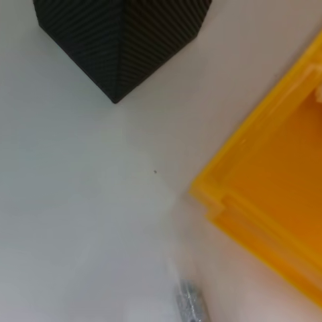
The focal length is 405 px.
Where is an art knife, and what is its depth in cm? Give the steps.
Position in the image: (192, 305)
Edge pixels: (176, 306), (203, 298)
Span in the image = √((203 - 176)² + (306 - 298)²) = 28 px
True span ≈ 1.5 cm
Depth = focal length · true span / span in the image = 405 · 1.5 / 28 = 21.7 cm
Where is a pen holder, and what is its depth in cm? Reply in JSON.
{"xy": [121, 33], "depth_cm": 17.1}
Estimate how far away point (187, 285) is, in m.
0.218
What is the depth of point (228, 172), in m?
0.163
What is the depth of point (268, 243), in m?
0.185
